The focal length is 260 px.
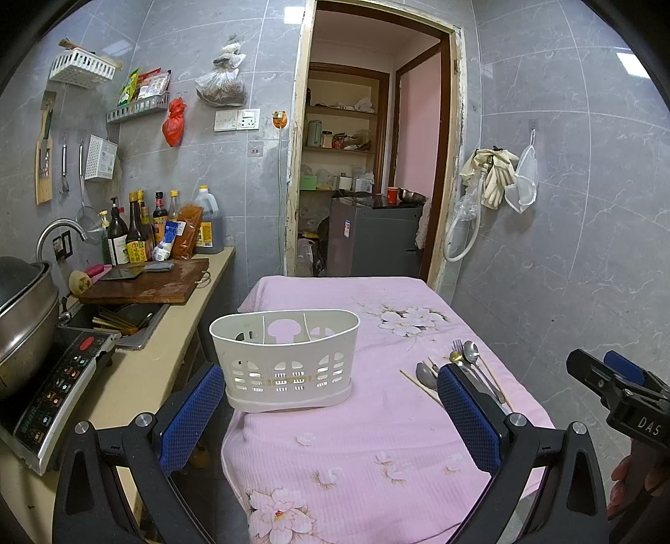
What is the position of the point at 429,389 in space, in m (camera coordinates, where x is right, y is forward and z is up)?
(0.159, 0.376, -0.160)

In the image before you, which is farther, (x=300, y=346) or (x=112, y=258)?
(x=112, y=258)

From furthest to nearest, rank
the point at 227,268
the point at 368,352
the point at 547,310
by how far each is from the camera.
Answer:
the point at 227,268 → the point at 547,310 → the point at 368,352

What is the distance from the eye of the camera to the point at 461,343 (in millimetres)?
486

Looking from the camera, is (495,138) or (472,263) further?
(472,263)

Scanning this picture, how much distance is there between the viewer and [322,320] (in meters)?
0.355

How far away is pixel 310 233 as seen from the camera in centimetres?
216.0

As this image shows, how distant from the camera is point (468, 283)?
1119mm

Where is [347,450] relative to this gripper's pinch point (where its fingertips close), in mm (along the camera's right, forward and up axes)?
(20, 139, -158)

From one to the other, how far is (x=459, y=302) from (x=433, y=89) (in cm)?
137.0

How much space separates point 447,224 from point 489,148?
43.1 cm

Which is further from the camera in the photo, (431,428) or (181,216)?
(181,216)

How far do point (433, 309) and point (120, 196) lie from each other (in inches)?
48.17

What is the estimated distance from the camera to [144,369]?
34.1 cm

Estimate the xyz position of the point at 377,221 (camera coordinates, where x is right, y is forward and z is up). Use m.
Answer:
(0.265, 1.407, 0.395)

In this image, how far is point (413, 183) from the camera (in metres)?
1.677

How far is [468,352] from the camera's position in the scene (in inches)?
17.46

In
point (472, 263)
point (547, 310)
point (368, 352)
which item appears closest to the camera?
point (368, 352)

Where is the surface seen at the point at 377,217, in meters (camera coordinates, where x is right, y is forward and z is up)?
(0.261, 1.395, 0.416)

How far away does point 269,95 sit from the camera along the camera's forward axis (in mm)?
730

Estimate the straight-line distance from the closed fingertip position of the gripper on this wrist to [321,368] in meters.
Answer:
0.192

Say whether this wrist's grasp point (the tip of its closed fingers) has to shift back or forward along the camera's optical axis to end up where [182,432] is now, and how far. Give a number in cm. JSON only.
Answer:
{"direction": "back", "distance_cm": 6.3}

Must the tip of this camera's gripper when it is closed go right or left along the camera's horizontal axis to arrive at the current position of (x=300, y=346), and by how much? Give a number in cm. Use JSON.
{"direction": "left", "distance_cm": 3.4}

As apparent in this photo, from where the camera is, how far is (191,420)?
75mm

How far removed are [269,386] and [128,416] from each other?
22.8 centimetres

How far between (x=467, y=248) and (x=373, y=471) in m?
1.074

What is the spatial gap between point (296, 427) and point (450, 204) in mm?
1110
